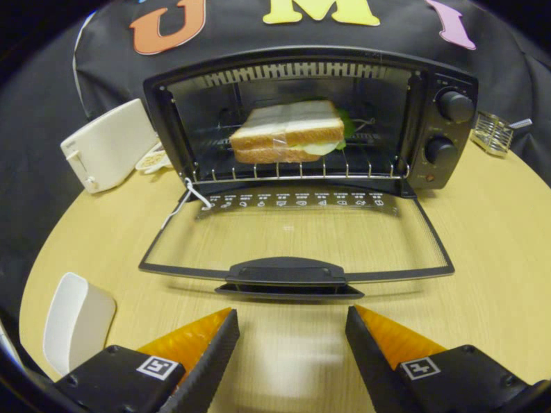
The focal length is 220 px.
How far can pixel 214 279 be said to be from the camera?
156 mm

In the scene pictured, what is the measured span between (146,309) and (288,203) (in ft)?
0.653

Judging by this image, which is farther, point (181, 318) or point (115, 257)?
point (115, 257)

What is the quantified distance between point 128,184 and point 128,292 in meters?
0.277

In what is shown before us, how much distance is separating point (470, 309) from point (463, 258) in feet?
0.208

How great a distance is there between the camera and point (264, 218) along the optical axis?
0.239 metres

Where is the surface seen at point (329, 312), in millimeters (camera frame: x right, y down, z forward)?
(40, 92, 150)

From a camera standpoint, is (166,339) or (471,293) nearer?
(166,339)

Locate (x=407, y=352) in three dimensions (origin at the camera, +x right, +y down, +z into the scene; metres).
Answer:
(0.061, 0.078, 0.068)

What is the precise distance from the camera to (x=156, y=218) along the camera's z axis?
26.9 centimetres

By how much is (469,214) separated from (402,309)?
180mm

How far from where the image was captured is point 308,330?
0.455 feet

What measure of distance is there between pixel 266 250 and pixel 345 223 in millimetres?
86

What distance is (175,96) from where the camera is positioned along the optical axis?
193 mm

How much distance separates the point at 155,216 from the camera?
0.273 metres

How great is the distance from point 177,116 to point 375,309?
284mm

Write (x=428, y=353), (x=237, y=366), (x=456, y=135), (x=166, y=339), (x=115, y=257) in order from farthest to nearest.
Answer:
(x=115, y=257) → (x=456, y=135) → (x=237, y=366) → (x=166, y=339) → (x=428, y=353)

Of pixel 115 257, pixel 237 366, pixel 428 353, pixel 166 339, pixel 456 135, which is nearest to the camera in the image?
pixel 428 353

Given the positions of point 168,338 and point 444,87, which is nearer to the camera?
point 168,338

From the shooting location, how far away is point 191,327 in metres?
0.108

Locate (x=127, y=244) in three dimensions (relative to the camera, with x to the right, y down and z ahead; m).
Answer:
(-0.188, 0.049, 0.233)

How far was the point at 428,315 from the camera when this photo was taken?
0.415 feet

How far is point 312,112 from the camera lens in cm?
21.9
